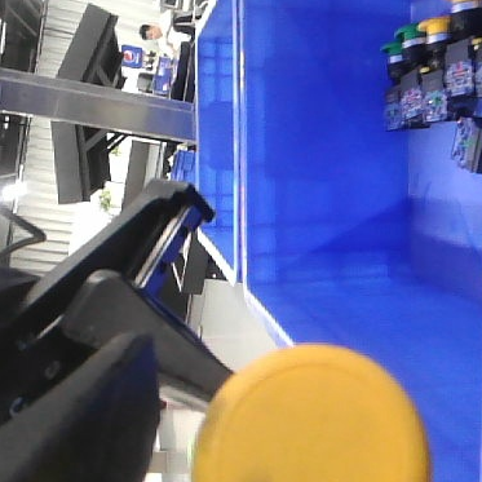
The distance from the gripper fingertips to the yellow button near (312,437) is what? Around 0.023 metres to the yellow button near (312,437).
